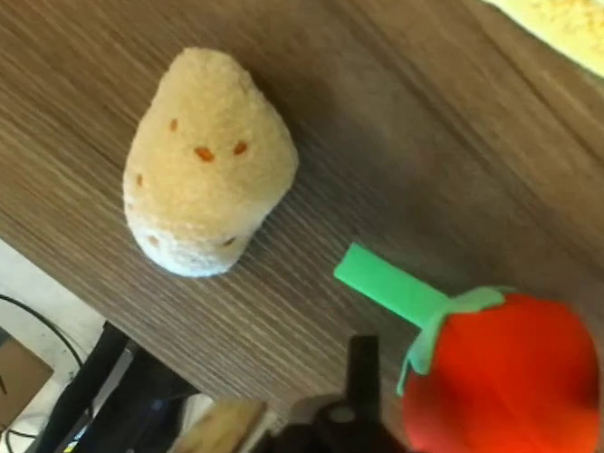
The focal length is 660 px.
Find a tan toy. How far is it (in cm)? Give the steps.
Location: (212, 162)
Endpoints: (140, 122), (267, 213)
Span in the image = sqrt((267 - 140)^2 + (213 - 122)^2) = 156 px
True span ≈ 3.9 cm
Depth = focal length * true span / span in the image = 660 * 3.9 / 156 = 16.5 cm
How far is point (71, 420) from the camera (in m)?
1.005
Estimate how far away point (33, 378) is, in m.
1.309
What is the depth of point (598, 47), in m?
0.143
